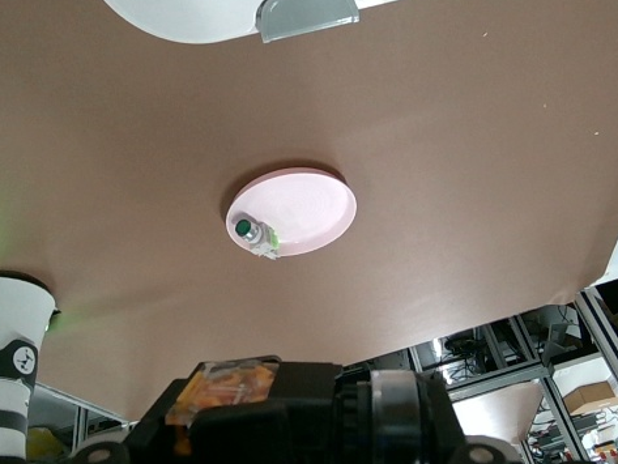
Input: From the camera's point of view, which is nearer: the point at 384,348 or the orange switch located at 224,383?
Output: orange switch located at 224,383
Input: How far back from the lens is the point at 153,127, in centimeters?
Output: 56.1
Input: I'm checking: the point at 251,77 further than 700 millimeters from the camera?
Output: No.
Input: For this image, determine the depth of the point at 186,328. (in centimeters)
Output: 93.9
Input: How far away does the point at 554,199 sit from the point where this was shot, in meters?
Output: 0.824
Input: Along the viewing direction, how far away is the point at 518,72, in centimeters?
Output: 58.9
